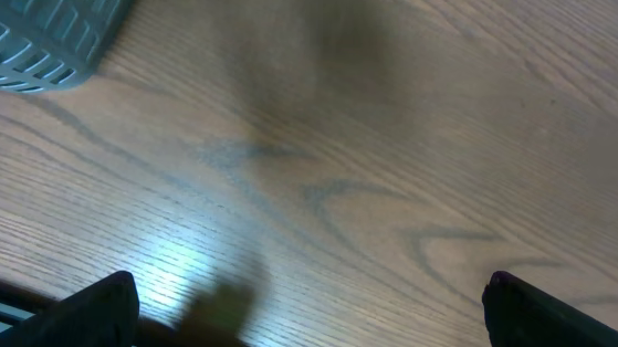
**Question:** The basket at pixel (38, 14) is the target. How far do I shift sideways and vertically to align? I need it in cm. Answer in JSON. Count right and down as positive.
**Answer:** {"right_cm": -14.6, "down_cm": -6.1}

**Question:** If the end effector travels 7 cm straight along where it's pointed, does it stop short of the basket at pixel (38, 14)? Answer in JSON.
**Answer:** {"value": true}

